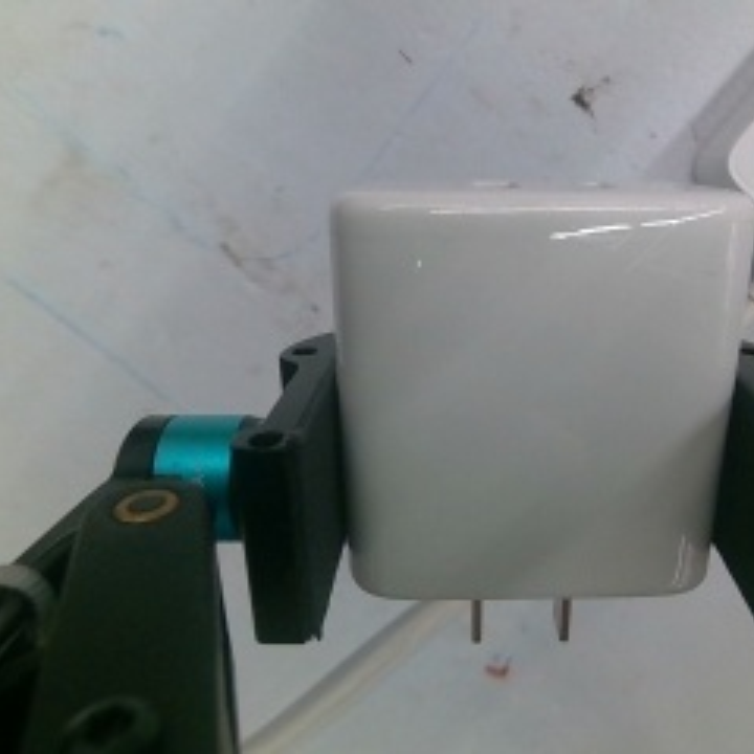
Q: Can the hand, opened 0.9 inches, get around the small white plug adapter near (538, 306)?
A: no
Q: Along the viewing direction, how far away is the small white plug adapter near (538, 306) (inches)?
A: The estimated depth of the small white plug adapter near (538, 306) from the camera is 3.2 inches.
